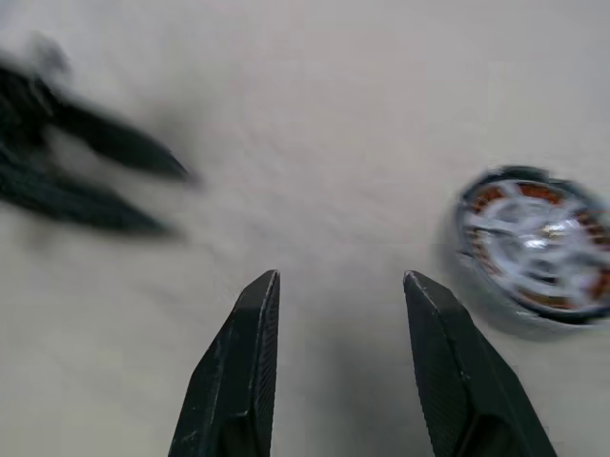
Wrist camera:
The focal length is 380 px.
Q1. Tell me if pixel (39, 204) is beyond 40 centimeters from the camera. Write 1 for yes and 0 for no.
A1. 0

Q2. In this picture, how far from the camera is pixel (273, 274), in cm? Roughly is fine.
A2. 10 centimeters

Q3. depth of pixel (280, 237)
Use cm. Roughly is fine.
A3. 20 centimeters

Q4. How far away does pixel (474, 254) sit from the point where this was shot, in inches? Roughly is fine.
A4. 7 inches

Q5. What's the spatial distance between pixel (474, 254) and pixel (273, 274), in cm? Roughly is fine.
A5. 11 centimeters

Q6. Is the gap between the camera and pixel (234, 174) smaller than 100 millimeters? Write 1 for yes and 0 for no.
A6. 0

